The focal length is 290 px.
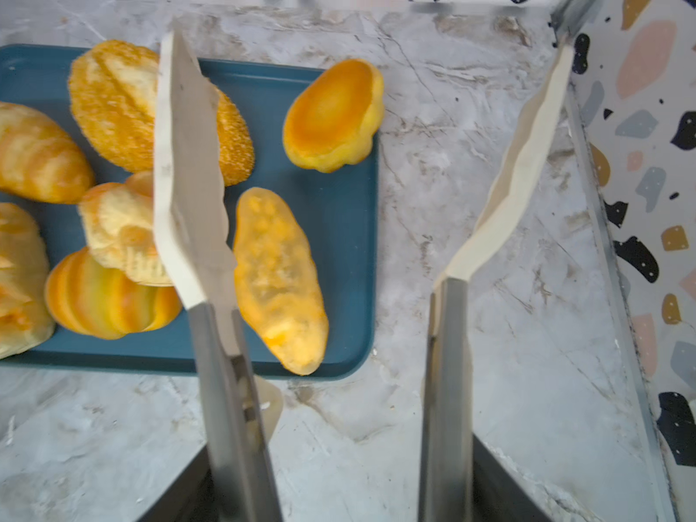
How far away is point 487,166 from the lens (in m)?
0.291

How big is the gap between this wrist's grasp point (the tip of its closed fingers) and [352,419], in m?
0.150

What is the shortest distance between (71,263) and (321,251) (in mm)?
172

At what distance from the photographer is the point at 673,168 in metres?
0.278

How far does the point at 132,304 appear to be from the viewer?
199 millimetres

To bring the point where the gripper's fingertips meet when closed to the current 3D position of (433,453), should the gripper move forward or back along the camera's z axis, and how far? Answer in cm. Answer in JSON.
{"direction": "back", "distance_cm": 2.7}

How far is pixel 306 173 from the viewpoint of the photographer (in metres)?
0.269

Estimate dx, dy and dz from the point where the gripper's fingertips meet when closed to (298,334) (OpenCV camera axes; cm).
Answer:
(-3.2, -0.1, 11.2)

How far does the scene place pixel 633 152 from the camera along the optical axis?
0.312 meters

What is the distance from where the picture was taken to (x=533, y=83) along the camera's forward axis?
1.046ft

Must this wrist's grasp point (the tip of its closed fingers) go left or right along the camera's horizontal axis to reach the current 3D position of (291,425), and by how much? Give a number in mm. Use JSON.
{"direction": "left", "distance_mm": 41}

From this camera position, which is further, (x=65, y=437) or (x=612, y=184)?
(x=612, y=184)

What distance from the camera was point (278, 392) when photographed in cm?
22.1

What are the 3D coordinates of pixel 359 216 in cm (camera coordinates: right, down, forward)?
(1.0, -3.7, 26.4)

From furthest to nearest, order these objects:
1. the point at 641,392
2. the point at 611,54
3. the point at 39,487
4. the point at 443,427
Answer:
the point at 611,54 → the point at 641,392 → the point at 39,487 → the point at 443,427

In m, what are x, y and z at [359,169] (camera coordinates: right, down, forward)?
(0.010, -0.080, 0.274)

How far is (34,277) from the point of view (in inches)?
8.38

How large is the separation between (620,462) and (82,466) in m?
0.408

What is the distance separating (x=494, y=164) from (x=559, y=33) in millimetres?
234

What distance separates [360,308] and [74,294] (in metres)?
0.197

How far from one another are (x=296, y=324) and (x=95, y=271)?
5.34 inches

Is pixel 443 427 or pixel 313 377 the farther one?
pixel 313 377

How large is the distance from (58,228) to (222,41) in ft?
0.756

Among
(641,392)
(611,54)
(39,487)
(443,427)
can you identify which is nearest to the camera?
(443,427)

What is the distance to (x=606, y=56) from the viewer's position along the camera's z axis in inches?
13.40

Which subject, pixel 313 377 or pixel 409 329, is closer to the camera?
pixel 313 377

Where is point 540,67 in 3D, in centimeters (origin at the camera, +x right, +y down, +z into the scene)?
(21.2, -20.0, 32.4)
